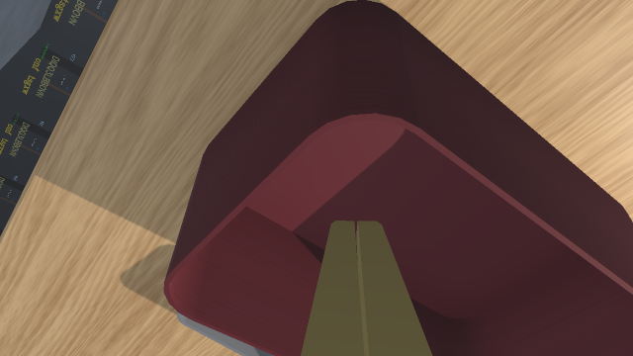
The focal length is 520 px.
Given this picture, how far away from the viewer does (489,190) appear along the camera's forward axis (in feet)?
0.953

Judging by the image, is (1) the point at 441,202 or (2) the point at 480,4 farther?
(1) the point at 441,202

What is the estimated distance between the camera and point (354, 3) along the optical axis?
22.1cm

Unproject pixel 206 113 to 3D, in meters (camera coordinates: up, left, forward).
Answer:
(0.033, 0.056, 0.265)

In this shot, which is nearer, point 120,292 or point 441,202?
point 441,202

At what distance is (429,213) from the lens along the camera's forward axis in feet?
0.997

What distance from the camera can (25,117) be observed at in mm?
1099

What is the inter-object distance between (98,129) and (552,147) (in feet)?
0.777

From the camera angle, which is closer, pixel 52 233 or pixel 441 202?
pixel 441 202

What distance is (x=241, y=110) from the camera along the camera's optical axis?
25.7 centimetres

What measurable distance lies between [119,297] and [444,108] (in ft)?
0.936

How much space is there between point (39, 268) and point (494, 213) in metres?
0.299

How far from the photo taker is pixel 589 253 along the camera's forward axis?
20.2 cm

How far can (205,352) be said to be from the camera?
0.421 metres

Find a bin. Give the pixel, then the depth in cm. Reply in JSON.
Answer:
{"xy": [417, 197], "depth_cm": 29.6}

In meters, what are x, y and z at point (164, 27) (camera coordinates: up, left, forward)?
(0.068, 0.068, 0.234)

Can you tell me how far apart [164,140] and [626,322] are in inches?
10.68

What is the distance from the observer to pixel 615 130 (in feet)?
0.868
